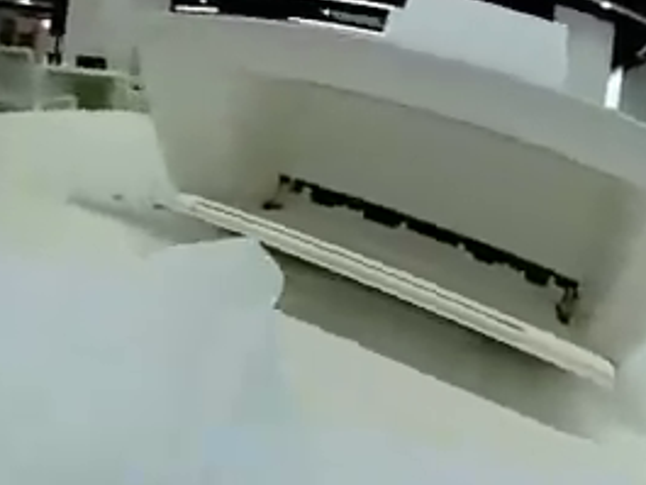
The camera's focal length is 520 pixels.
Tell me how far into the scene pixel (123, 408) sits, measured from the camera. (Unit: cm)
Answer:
15.5 cm.
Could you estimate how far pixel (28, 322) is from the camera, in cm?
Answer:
Close to 18.6 cm.
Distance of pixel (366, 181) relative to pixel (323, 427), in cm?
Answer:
About 22.7 cm apart.
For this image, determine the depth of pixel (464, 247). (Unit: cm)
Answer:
Looks like 38.2 cm.
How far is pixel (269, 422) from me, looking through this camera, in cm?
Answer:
I'd say 17.4 cm.
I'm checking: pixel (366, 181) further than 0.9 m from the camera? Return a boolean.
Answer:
False
